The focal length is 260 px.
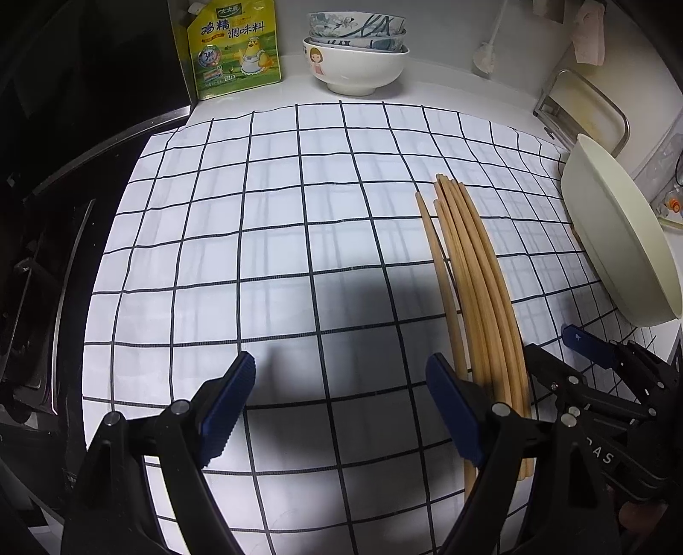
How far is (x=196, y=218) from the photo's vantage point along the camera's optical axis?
6.94 inches

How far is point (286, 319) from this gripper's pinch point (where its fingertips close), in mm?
41

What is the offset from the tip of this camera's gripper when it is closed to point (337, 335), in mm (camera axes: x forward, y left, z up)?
(19, 1, 7)

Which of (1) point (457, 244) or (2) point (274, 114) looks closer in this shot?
(1) point (457, 244)

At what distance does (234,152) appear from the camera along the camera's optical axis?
0.207m

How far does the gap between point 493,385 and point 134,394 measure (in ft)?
0.746

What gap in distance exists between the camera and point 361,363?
144mm

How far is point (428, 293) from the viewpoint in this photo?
16.5 cm

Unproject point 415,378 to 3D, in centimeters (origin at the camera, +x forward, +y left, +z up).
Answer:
(14.1, -4.3, -5.4)

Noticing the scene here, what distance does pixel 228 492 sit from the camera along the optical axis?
0.339 ft

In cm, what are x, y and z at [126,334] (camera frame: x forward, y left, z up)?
(13.1, 14.5, -3.2)

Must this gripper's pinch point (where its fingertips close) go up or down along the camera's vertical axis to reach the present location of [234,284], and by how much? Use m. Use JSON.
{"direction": "up", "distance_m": 0.036}

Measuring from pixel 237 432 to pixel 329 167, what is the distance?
20.6 cm

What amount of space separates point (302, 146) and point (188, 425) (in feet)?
0.750

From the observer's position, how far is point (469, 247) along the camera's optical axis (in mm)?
178

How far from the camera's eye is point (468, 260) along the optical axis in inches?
6.85

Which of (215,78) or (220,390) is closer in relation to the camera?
(220,390)

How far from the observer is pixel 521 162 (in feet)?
0.825

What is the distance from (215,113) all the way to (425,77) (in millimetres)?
345

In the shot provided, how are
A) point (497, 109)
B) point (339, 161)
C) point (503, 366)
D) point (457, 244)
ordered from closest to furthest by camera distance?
1. point (503, 366)
2. point (457, 244)
3. point (339, 161)
4. point (497, 109)

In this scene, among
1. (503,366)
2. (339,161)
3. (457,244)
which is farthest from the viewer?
(339,161)

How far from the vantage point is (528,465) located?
111 mm

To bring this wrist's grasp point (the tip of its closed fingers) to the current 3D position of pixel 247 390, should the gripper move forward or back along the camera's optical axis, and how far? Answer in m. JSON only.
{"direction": "back", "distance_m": 0.031}

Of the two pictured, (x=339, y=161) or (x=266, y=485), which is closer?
(x=266, y=485)

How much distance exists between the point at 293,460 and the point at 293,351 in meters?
0.063

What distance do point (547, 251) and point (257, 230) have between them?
0.259 metres

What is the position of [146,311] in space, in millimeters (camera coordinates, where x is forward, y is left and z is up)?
(141, 132, -17)
